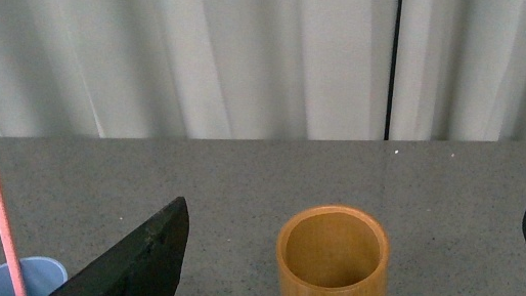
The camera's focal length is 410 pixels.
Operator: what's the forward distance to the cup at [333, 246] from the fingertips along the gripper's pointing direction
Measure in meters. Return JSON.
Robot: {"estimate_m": 0.159}
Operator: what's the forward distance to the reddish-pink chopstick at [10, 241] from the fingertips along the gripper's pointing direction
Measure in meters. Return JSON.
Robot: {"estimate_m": 0.133}
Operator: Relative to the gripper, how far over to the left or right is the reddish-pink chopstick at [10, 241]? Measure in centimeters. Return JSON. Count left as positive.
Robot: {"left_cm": 23.0}
